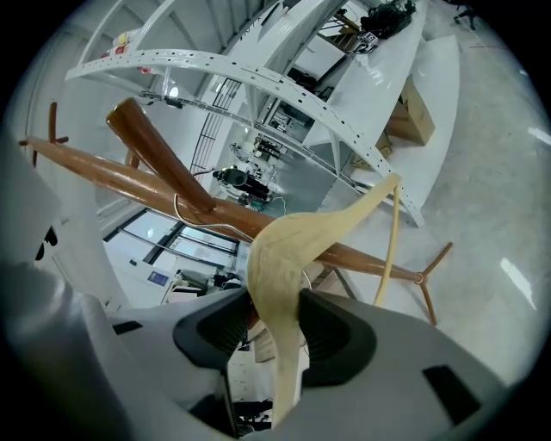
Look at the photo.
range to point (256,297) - 0.097 m
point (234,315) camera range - 0.079 m
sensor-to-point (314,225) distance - 0.110 m
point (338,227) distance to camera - 0.112 m
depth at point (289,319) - 0.101 m
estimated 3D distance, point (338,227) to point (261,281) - 0.082 m
